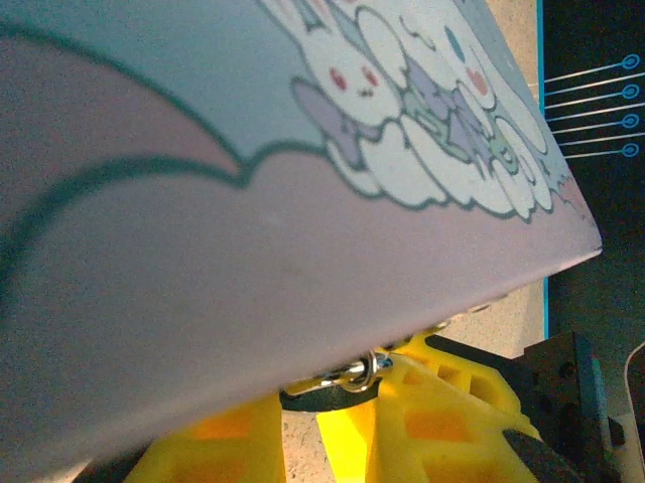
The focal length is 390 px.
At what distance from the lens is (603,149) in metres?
0.519

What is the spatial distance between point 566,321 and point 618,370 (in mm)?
86

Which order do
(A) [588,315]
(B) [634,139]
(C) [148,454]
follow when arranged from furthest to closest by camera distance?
(A) [588,315], (B) [634,139], (C) [148,454]

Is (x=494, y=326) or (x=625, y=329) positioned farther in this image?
(x=625, y=329)

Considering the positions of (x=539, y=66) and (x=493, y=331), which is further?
(x=539, y=66)

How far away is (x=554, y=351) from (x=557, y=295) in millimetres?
498

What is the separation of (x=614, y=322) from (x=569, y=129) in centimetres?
27.4

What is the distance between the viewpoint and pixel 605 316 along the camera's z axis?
537mm

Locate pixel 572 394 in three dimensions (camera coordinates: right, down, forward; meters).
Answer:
(0.088, 0.054, 0.137)

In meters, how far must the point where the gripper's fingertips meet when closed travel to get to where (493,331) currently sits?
0.337

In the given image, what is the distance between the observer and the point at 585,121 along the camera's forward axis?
530 millimetres

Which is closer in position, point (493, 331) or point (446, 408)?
point (446, 408)

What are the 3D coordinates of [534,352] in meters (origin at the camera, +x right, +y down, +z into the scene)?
(0.085, 0.045, 0.156)

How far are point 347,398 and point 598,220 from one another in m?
0.596

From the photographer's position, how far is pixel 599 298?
53.9 cm

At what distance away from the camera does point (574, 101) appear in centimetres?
53.5

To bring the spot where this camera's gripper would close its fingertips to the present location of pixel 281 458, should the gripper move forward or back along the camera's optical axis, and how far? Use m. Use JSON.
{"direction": "back", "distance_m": 0.036}

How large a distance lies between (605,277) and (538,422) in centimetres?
50.4

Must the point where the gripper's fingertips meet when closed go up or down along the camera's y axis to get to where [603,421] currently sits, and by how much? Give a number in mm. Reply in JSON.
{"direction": "down", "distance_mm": 30}

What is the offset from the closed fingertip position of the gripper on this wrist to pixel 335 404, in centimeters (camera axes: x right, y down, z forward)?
(0.1, -0.4, -2.0)

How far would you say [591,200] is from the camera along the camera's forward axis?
535mm

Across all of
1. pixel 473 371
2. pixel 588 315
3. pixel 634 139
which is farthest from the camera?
pixel 588 315

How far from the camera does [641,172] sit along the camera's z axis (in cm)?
49.5

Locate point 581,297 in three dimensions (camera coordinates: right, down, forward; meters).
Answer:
(0.369, 0.080, 0.554)

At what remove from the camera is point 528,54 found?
1.537 feet

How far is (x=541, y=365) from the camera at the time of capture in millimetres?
150
